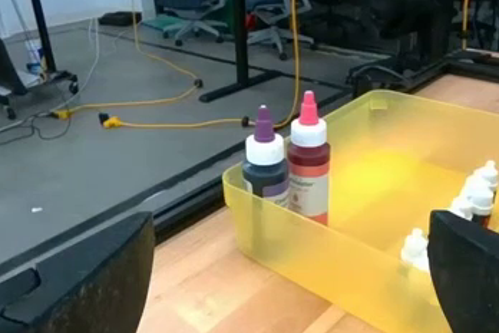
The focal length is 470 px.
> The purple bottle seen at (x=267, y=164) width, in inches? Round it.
1 inch
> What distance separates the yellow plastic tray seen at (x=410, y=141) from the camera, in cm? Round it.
I'd estimate 50 centimetres.
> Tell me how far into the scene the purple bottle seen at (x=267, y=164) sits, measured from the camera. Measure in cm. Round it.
It's about 34 centimetres away.
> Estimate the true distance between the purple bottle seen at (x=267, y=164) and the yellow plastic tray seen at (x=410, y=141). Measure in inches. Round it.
About 9 inches.
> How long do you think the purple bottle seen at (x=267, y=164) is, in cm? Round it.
I make the purple bottle seen at (x=267, y=164) about 7 centimetres.
